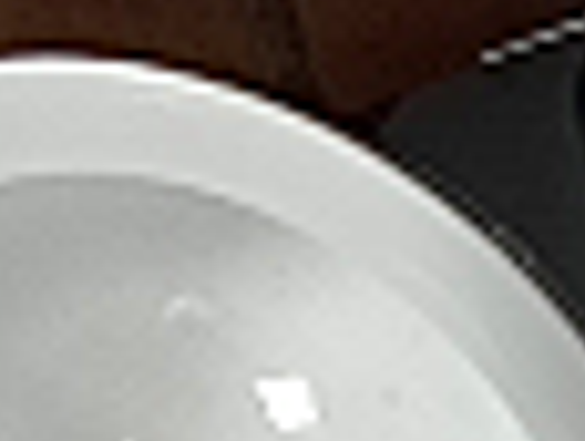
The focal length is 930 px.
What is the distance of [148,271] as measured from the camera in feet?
0.519

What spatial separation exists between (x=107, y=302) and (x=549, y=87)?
36.2 centimetres

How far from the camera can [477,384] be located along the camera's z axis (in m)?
0.141

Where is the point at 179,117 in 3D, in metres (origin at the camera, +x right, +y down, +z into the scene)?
(-0.015, -0.014, 0.132)

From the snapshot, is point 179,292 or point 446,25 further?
point 446,25

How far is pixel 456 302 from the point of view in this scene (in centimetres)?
12.2

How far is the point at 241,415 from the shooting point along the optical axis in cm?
16.3

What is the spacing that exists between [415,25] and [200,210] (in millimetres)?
721

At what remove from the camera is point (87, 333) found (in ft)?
0.542

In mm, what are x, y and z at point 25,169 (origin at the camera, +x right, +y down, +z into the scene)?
(-38, -7, 147)

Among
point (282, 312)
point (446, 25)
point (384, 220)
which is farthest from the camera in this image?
point (446, 25)

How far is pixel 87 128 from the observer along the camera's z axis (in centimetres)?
14.0

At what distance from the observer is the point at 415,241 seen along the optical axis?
0.123m

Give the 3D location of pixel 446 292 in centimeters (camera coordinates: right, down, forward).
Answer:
(2.1, 1.0, 12.3)

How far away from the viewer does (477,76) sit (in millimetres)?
508

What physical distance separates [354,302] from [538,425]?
39 mm

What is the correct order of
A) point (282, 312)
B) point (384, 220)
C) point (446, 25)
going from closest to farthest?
point (384, 220), point (282, 312), point (446, 25)

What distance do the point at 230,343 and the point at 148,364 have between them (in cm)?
1.5

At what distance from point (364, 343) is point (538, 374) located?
0.037 m

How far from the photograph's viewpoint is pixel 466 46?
0.810m

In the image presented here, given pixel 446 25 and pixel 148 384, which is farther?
pixel 446 25

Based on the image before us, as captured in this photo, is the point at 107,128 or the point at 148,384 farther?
the point at 148,384

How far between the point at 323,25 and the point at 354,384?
77.2cm
